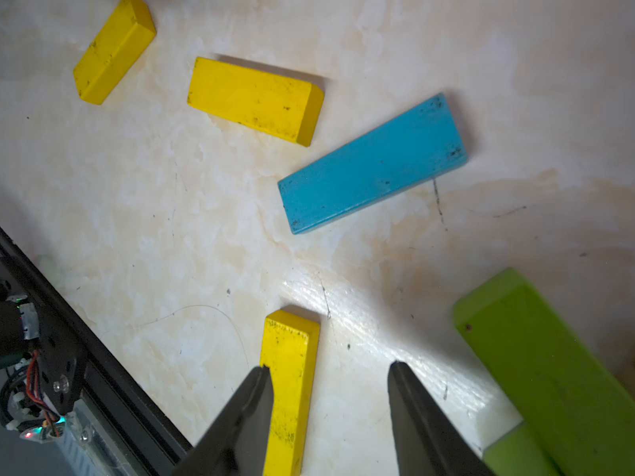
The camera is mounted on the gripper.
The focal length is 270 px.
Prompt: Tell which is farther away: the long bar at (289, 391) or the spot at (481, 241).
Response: The long bar at (289, 391)

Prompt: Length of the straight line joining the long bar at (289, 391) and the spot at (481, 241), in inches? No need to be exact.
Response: Approximately 5 in

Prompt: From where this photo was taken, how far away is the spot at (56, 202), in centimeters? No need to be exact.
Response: Approximately 29 cm

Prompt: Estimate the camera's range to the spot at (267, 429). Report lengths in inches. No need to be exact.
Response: Approximately 4 in

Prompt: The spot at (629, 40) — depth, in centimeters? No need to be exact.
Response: Approximately 9 cm

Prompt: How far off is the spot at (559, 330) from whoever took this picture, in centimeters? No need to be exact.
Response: Approximately 8 cm

